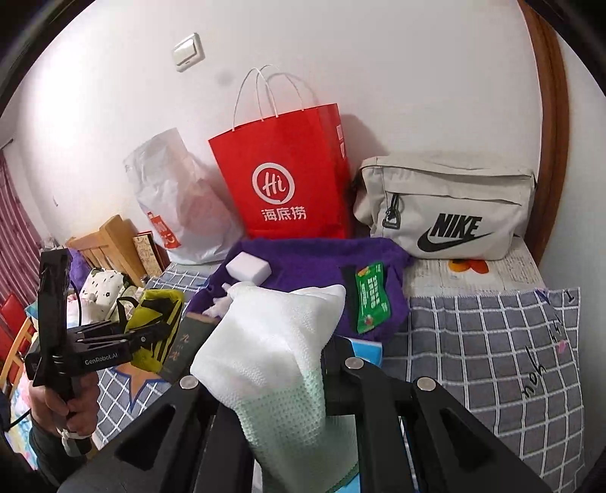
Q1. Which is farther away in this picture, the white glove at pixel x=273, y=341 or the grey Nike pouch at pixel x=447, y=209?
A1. grey Nike pouch

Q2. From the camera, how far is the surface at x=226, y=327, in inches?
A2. 3.7

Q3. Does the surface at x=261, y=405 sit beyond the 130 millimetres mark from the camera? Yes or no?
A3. no

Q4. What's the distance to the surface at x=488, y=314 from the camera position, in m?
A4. 0.270

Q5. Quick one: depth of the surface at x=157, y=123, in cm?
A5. 48.8

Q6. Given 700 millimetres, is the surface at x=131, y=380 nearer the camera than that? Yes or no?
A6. yes

